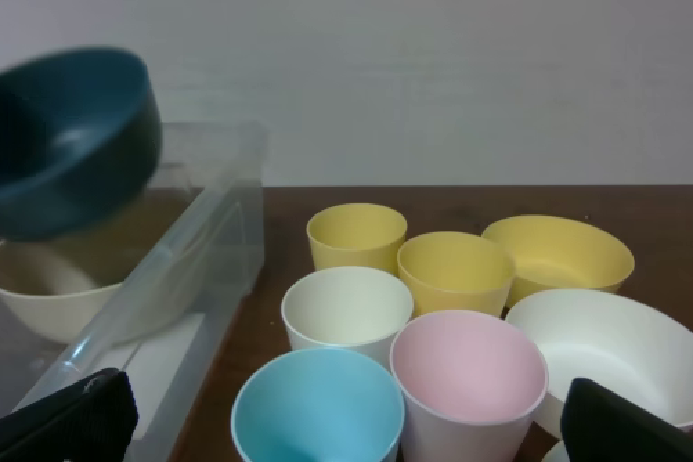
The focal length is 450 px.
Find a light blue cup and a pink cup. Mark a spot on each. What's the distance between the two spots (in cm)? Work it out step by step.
Light blue cup: pixel (320, 403), depth ≈ 24.4 cm
Pink cup: pixel (470, 374), depth ≈ 26.1 cm
Gap across the image ≈ 8.8 cm
Depth gap = 26.1 - 24.4 = 1.7 cm
Total distance = √(gap across the image² + depth gap²) = √(8.8² + 1.7²) = 9.0 cm
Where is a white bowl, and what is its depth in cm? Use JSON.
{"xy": [609, 340], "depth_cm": 32.2}
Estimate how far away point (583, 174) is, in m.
0.590
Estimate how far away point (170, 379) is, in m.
0.269
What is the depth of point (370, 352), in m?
0.237
